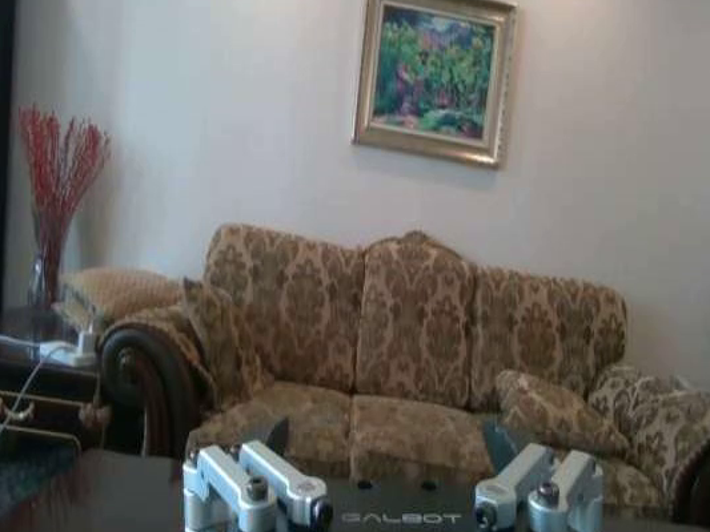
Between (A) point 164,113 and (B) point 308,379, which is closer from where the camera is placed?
(B) point 308,379

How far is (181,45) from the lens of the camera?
2.31 m

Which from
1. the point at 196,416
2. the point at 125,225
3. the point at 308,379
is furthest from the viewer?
the point at 125,225

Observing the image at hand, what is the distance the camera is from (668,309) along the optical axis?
229.8 centimetres

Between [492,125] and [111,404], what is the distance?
1997 mm

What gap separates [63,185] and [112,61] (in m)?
0.55

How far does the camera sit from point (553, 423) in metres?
1.57

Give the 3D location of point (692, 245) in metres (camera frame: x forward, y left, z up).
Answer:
(2.302, -1.842, 0.085)

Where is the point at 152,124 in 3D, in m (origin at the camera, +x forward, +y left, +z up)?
(2.308, 1.061, 0.557)

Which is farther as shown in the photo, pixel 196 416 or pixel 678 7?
pixel 678 7

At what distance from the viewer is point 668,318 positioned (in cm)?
229.8

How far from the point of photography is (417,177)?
232.0cm

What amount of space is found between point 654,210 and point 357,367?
5.742 feet

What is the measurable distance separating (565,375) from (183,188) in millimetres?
2025

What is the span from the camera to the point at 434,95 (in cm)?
231.1

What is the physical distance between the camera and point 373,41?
229.5 centimetres

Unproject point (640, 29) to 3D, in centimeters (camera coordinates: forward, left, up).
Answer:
(231.2, -153.8, 95.5)

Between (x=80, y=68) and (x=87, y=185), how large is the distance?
0.48m

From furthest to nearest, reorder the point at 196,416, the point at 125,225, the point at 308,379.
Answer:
the point at 125,225, the point at 308,379, the point at 196,416

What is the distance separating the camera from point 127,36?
2.32m

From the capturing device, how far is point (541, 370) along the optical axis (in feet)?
6.39

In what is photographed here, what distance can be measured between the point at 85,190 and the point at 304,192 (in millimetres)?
1147

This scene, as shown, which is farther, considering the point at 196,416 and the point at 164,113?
the point at 164,113
